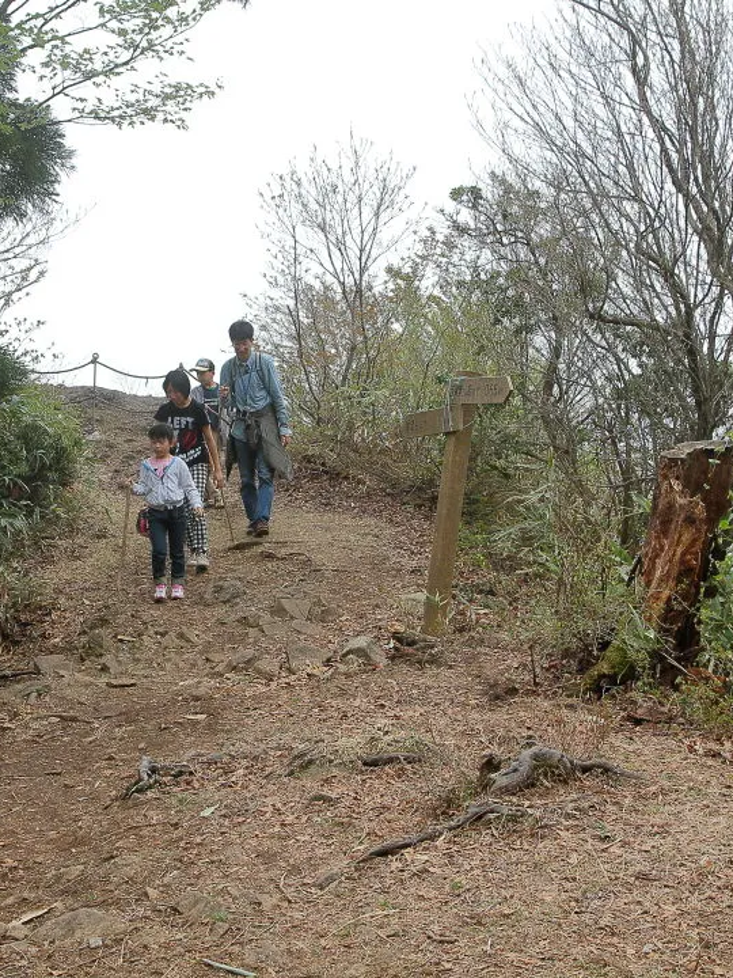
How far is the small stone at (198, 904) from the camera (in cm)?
368.2
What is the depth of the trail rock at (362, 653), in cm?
691.8
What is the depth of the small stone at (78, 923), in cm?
369.5
